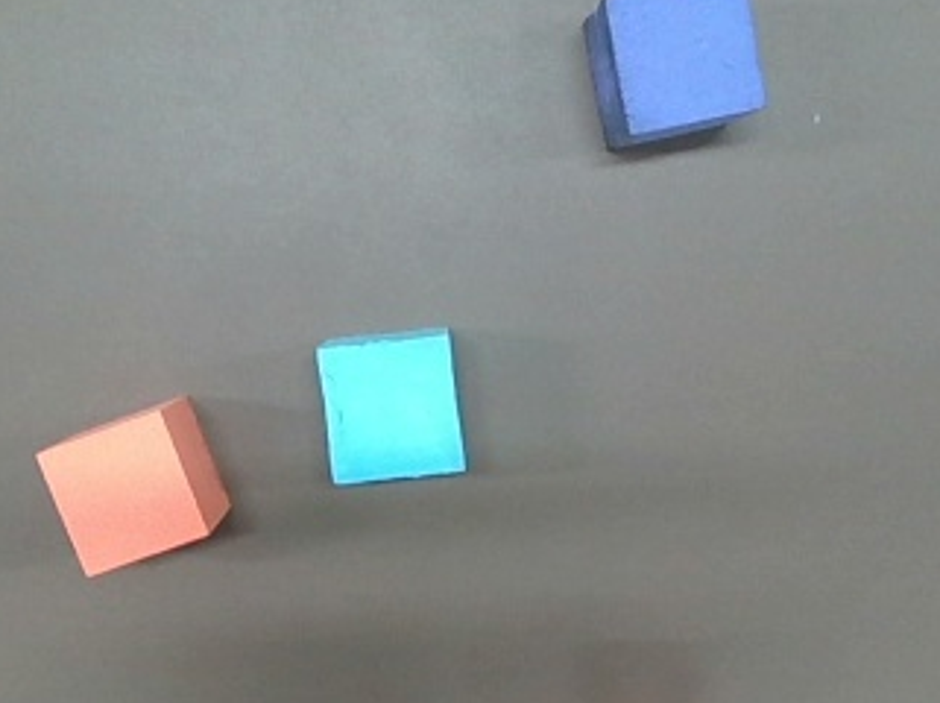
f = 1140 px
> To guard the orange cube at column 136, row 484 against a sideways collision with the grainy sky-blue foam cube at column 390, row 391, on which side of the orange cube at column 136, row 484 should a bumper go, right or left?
Right.
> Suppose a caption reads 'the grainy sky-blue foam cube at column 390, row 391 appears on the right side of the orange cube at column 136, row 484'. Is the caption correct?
Yes.
